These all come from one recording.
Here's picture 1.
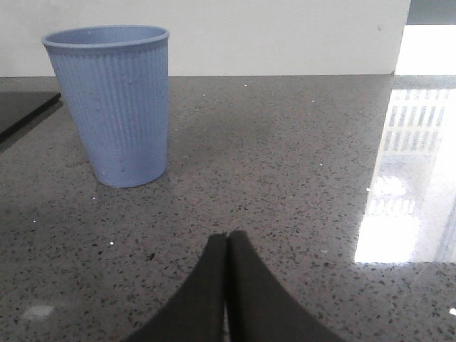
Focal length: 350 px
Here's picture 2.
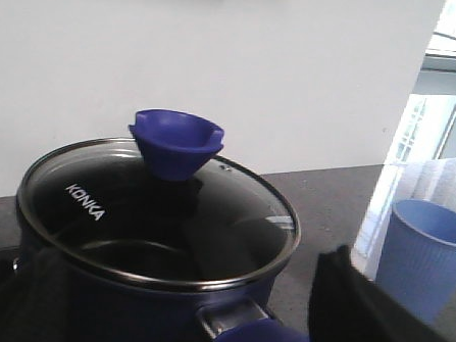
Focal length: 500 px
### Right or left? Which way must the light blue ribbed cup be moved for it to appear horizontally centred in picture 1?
Right

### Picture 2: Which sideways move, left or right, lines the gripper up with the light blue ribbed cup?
Right

